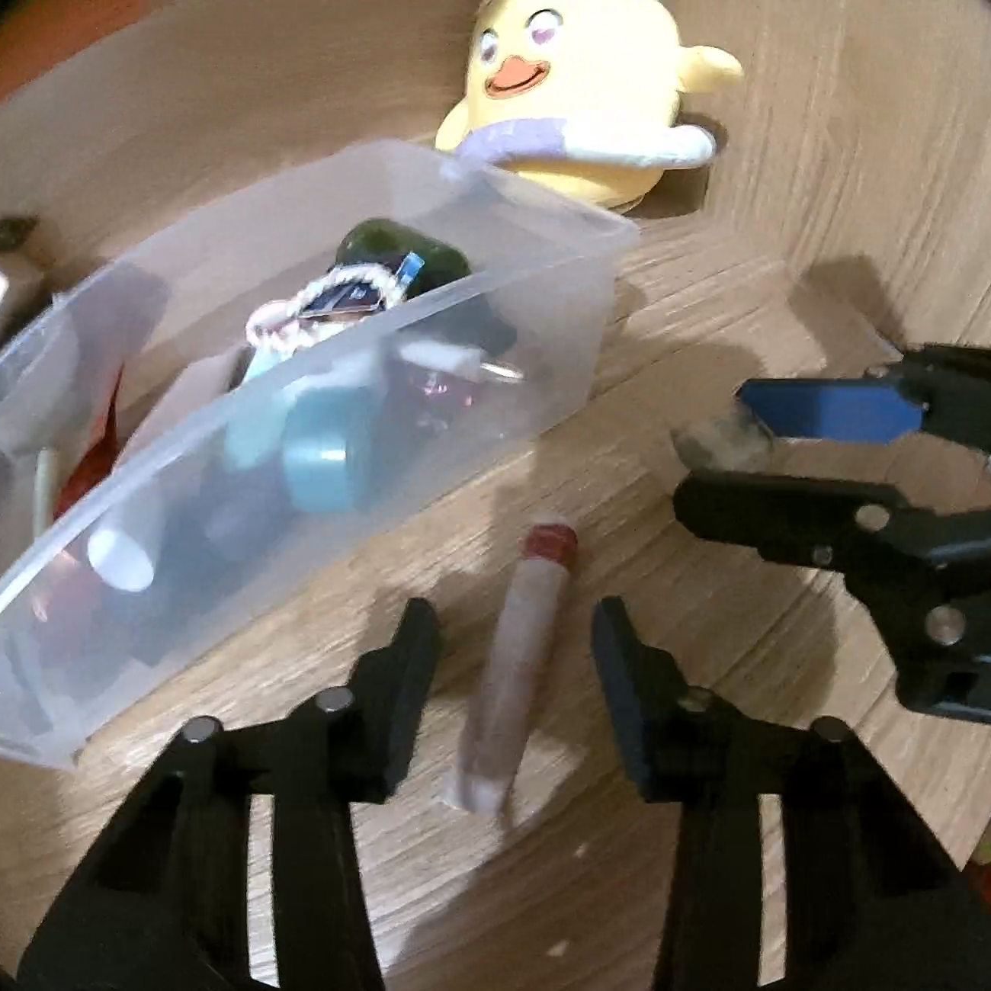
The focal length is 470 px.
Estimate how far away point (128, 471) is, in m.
0.066
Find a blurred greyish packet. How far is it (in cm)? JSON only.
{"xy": [725, 447], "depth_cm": 12.1}
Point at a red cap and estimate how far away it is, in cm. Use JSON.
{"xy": [551, 545], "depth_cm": 13.3}
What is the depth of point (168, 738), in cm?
10.3
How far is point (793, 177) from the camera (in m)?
0.209
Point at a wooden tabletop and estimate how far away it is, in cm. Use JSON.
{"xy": [709, 319], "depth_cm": 21.0}
